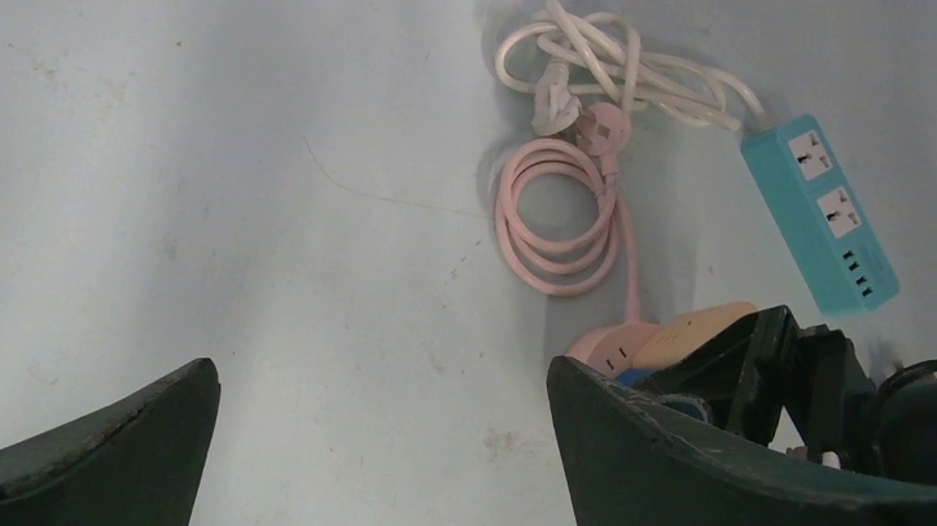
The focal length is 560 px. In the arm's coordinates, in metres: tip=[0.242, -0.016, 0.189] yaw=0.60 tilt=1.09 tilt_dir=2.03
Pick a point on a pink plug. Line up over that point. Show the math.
Pink plug: at (608, 123)
Going straight down, the gripper lands at: (304, 388)
Offset right in the image ≈ 0.199 m
Offset up in the image ≈ 0.181 m
Image right, in the arm's axes = (cos(yaw), sin(yaw)) = (cos(0.60), sin(0.60)) = (0.825, 0.565)
Image up, in the arm's axes = (-sin(yaw), cos(yaw)) = (-0.565, 0.825)
Move = offset right × image right + offset up × image up = 0.199 × (0.825, 0.565) + 0.181 × (-0.565, 0.825) = (0.062, 0.262) m
Goal = tip + move = (0.242, -0.016) + (0.062, 0.262) = (0.304, 0.246) m
Distance to move = √(0.062² + 0.262²) = 0.269 m
Already lined up (within 0.02 m)? 0.269 ≥ 0.02, so no
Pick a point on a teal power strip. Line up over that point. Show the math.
Teal power strip: at (828, 210)
Going straight down, the gripper lands at: (304, 388)
Offset right in the image ≈ 0.392 m
Offset up in the image ≈ 0.138 m
Image right, in the arm's axes = (cos(yaw), sin(yaw)) = (cos(0.60), sin(0.60)) = (0.825, 0.565)
Image up, in the arm's axes = (-sin(yaw), cos(yaw)) = (-0.565, 0.825)
Move = offset right × image right + offset up × image up = 0.392 × (0.825, 0.565) + 0.138 × (-0.565, 0.825) = (0.245, 0.335) m
Goal = tip + move = (0.242, -0.016) + (0.245, 0.335) = (0.487, 0.319) m
Distance to move = √(0.245² + 0.335²) = 0.415 m
Already lined up (within 0.02 m)? 0.415 ≥ 0.02, so no
